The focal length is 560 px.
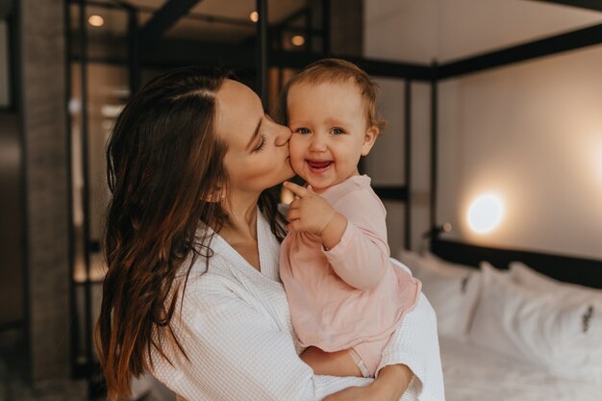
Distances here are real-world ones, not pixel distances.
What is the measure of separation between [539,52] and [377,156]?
158 cm

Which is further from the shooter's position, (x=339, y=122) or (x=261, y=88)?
(x=261, y=88)

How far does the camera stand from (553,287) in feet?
9.09

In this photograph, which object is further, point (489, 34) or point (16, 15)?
point (16, 15)

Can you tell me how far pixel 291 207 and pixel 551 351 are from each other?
1.94m

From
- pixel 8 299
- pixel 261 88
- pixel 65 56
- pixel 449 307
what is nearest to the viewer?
pixel 261 88

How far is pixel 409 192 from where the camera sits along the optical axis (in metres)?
3.85

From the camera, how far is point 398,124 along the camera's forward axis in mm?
3994

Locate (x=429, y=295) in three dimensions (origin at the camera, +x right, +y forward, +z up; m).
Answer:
(0.70, 3.04, -0.52)

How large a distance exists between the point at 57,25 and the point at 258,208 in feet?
10.9

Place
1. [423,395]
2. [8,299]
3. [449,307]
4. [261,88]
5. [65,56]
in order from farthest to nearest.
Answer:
[8,299] → [65,56] → [449,307] → [261,88] → [423,395]

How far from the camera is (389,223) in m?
4.03

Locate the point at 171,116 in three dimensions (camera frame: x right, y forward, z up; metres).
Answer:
(-0.23, 0.99, 0.15)

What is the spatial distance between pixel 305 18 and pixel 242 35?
4.01 feet

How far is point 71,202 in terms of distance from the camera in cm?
384

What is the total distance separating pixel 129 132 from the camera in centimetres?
101

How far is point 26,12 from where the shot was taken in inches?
150

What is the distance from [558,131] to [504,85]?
0.47 m

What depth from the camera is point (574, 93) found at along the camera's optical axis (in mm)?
2834

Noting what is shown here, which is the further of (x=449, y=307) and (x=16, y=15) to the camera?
(x=16, y=15)

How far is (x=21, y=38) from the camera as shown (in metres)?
3.83

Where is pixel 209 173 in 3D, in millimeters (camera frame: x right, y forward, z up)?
(-169, 1034, 50)

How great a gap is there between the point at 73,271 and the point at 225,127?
3.25 metres
